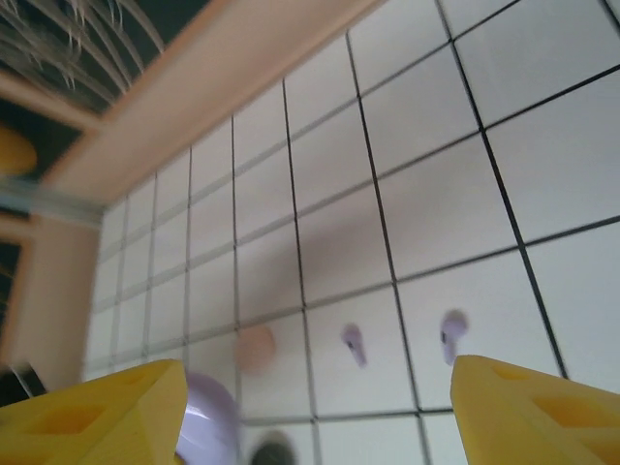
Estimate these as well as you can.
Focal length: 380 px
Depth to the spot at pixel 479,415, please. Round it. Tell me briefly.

About 8 centimetres from the camera.

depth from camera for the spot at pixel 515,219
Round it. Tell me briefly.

Around 27 centimetres.

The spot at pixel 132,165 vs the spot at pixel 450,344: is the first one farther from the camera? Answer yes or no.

yes

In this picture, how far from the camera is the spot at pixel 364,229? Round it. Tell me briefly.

Its depth is about 35 centimetres.

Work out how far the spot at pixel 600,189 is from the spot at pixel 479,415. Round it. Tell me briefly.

23 centimetres or so.

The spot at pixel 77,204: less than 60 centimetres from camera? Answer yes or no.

no

